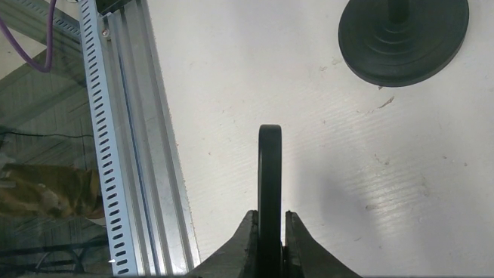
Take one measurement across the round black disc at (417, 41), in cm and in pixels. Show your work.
True span ≈ 10.6 cm
Endpoints: (339, 41), (462, 41)
Span in the image = 462 - 339 = 123 px
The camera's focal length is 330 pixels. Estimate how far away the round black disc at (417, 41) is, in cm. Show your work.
Depth = focal length * true span / span in the image = 330 * 10.6 / 123 = 28.4 cm
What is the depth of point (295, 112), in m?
0.331
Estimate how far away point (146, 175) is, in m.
0.398
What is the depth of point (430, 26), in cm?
28.1
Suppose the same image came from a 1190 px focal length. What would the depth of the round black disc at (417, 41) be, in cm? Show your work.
Depth = focal length * true span / span in the image = 1190 * 10.6 / 123 = 102.6 cm
